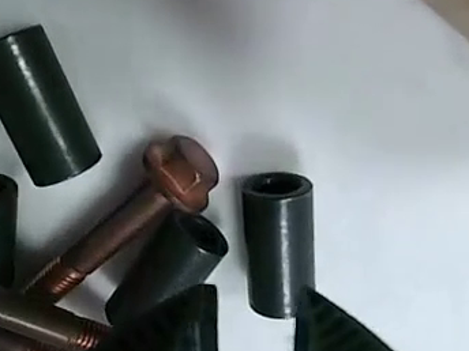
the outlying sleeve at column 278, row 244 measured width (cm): 1.7
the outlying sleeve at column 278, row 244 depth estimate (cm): 14.4
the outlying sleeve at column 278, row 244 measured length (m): 0.037
